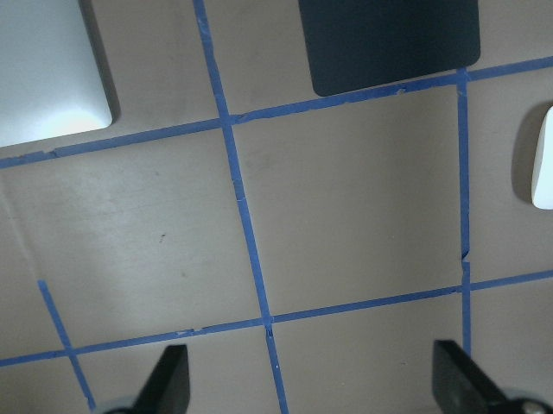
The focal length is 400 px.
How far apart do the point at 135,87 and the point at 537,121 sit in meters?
0.408

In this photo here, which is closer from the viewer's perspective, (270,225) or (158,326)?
(270,225)

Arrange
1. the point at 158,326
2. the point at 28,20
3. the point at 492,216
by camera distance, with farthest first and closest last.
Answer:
the point at 158,326, the point at 492,216, the point at 28,20

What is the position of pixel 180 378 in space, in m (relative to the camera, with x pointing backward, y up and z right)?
(-0.134, -0.057, -0.033)

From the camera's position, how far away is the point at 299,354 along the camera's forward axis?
1.651ft

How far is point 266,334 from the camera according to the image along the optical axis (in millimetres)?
492

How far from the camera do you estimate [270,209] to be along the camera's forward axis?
1.441ft

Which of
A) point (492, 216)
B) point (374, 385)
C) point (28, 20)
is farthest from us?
point (374, 385)

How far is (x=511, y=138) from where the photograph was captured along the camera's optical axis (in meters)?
0.417

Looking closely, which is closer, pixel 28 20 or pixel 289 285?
pixel 28 20

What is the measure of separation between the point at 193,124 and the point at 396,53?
0.210 meters

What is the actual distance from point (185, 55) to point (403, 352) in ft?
1.406

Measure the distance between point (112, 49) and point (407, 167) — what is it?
31.7 cm

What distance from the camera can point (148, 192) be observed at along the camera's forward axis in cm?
43.0

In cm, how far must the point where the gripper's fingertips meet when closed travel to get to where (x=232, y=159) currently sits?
28.7

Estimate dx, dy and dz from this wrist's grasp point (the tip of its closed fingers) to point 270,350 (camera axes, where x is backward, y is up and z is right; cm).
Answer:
(-34.0, -12.2, -2.2)

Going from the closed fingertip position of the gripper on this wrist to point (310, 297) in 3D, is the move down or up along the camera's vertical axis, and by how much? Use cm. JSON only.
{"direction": "down", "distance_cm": 5.1}

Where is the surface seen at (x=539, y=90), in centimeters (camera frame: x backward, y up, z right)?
(-40.1, 11.8, 26.2)

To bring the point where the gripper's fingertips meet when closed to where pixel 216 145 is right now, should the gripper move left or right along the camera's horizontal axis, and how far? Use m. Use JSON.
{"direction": "left", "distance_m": 0.076}

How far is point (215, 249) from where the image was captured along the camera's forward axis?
45.4 centimetres

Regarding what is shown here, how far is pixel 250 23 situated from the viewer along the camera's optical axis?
1.239 ft

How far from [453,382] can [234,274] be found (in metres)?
0.355

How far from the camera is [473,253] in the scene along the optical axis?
461 mm

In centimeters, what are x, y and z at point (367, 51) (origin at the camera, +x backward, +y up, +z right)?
(-38.6, 15.0, 8.6)

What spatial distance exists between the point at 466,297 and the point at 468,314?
0.084ft

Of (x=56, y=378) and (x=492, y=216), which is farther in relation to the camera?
(x=56, y=378)

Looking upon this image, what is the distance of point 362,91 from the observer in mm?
400
